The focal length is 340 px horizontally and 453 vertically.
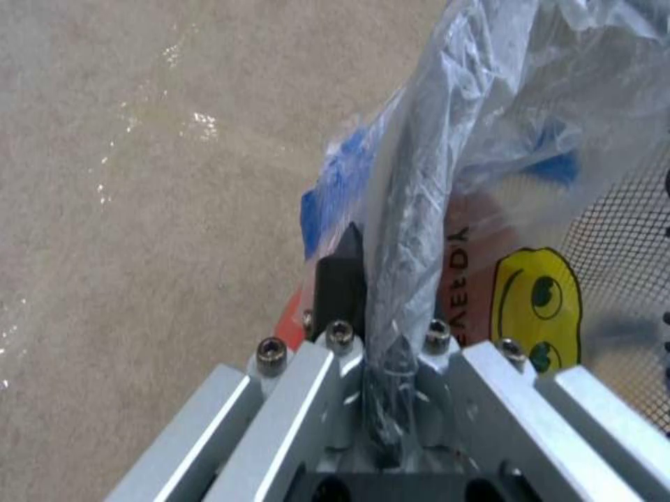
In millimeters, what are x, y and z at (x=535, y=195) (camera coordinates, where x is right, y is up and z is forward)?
(104, 21, 177)

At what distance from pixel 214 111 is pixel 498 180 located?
0.461m

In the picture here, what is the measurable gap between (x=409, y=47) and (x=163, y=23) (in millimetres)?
459

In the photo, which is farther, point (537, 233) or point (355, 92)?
point (355, 92)

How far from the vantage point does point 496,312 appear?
0.218 meters

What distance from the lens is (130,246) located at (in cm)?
40.8

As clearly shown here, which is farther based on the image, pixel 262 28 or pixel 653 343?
pixel 262 28

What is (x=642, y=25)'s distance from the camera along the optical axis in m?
0.127

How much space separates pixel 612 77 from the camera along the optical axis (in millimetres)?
133

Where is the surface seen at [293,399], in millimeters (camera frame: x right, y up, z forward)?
(-9, -25, 74)

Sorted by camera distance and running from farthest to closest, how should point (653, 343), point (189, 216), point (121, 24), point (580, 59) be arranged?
point (121, 24)
point (189, 216)
point (653, 343)
point (580, 59)

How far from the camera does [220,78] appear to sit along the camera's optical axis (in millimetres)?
554

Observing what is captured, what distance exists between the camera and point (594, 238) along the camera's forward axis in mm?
178

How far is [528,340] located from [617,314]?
47mm

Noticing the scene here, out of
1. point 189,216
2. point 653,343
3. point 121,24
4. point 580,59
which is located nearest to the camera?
point 580,59

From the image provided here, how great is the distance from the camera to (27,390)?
0.328 metres

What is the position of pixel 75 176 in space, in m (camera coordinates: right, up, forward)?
(-0.336, 0.071, 0.433)

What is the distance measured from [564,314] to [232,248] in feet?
1.160

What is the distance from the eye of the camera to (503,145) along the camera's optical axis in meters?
0.147

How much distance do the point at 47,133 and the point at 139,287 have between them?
0.229m

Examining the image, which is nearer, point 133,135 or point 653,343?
point 653,343

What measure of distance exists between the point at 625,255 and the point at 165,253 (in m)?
0.428

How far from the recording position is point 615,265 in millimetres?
177
